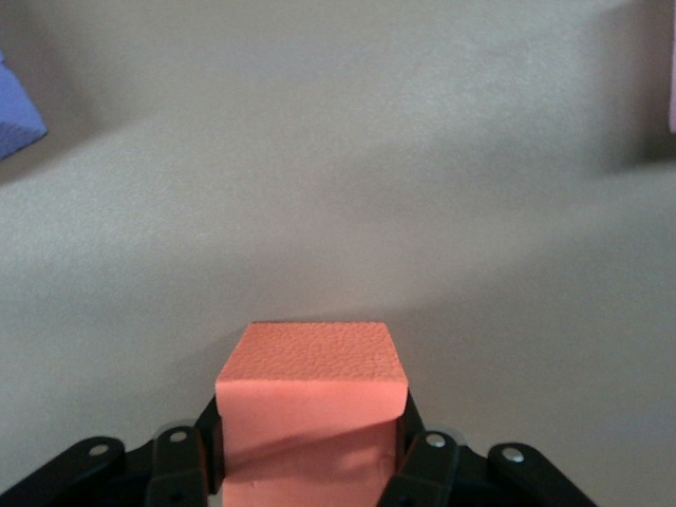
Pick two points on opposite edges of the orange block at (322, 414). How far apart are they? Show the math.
True size ≈ 5.4 cm
Opposite edges: (221, 414), (400, 414)
Apparent size = 400 - 221 = 179 px
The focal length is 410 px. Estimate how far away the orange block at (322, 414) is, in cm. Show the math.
Distance = focal length × true size / apparent size = 410 × 5.4 / 179 = 12.4 cm
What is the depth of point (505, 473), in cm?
9.9
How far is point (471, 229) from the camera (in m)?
0.18
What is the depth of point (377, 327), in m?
0.18
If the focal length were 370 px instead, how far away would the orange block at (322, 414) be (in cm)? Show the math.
Distance = focal length × true size / apparent size = 370 × 5.4 / 179 = 11.2 cm
